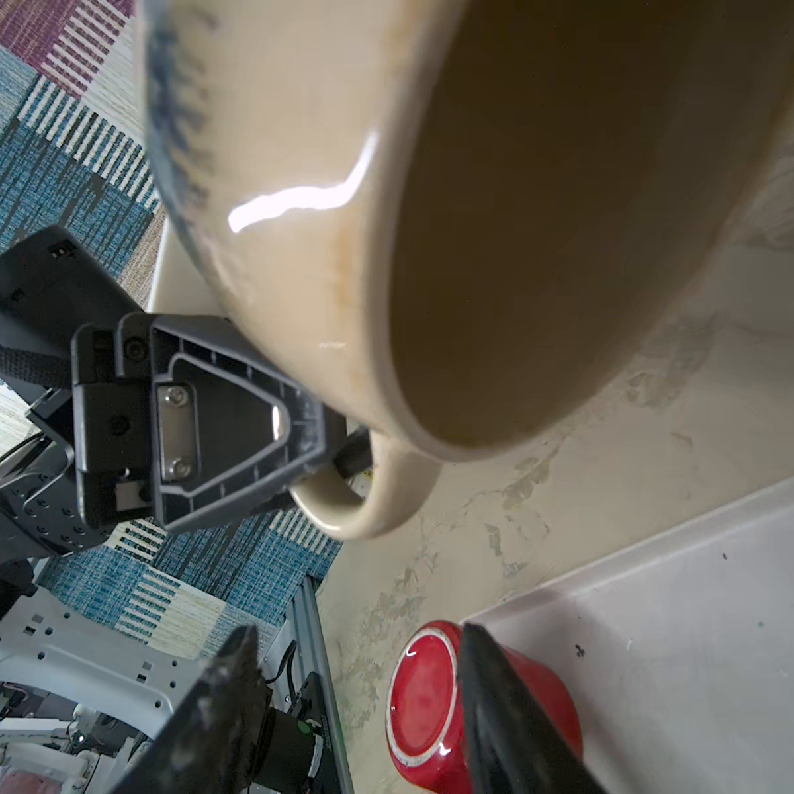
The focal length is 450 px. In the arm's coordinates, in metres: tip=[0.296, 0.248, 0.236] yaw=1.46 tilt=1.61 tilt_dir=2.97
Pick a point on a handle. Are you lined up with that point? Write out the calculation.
Handle: at (378, 508)
Spot straight below the gripper: right of the image
Gap right in the image ~ 0.024 m (as if seen from straight overhead; perspective puts the point's pixel left of the landing spot)
Gap up in the image ~ 0.011 m
Image right, in the arm's axes = (cos(yaw), sin(yaw)) = (cos(1.46), sin(1.46)) = (0.111, 0.994)
Image up, in the arm's axes = (-sin(yaw), cos(yaw)) = (-0.994, 0.111)
Move = gap right * image right + gap up * image up = 0.024 * (0.111, 0.994) + 0.011 * (-0.994, 0.111) = (-0.008, 0.025) m
Goal = tip + move = (0.296, 0.248) + (-0.008, 0.025) = (0.288, 0.273) m
Distance to move = sqrt((-0.008)**2 + 0.025**2) = 0.026 m
Lined up (within 0.02 m)? 0.026 >= 0.02, so no
